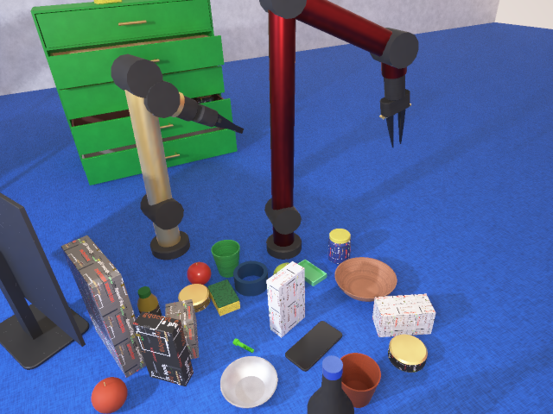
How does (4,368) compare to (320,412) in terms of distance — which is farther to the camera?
(4,368)

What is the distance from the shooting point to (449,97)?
8.349 ft

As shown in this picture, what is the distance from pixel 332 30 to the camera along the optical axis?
0.965 metres

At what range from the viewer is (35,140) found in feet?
7.387

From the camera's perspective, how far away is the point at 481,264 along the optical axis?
120.3 cm

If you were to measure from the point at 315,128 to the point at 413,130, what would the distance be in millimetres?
514

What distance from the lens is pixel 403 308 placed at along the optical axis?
0.970 metres

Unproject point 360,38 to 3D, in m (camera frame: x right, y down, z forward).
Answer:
(0.206, -0.413, 0.981)

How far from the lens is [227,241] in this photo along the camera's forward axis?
3.998 feet

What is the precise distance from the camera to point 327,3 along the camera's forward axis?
937mm

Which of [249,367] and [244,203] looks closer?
[249,367]

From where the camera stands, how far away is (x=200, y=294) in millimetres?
1100

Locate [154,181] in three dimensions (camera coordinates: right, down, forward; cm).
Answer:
(-35.6, -7.4, 116.7)

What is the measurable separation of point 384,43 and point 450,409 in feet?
2.782

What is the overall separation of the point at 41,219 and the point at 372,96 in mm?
2053

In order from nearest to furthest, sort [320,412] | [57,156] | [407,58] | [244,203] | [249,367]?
[320,412] → [249,367] → [407,58] → [244,203] → [57,156]

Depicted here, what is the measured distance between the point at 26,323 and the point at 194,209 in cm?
69.1
